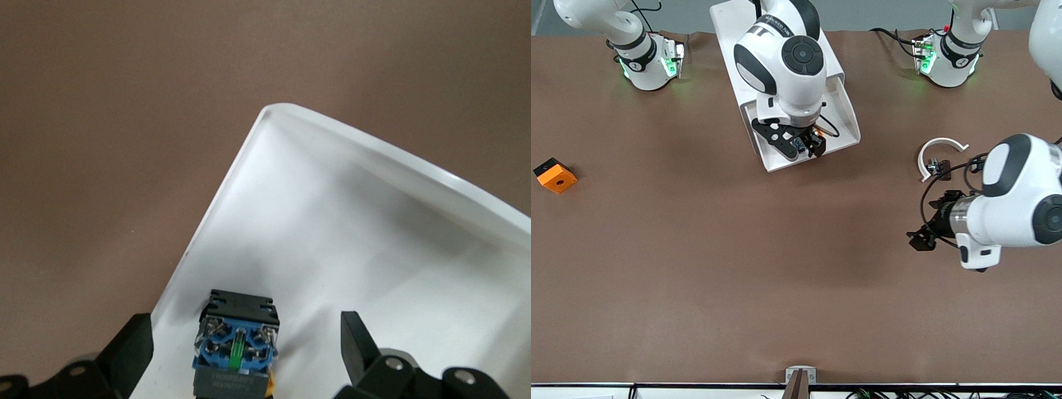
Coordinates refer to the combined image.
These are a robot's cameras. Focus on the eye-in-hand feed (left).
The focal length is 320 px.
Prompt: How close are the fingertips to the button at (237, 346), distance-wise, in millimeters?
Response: 21 mm

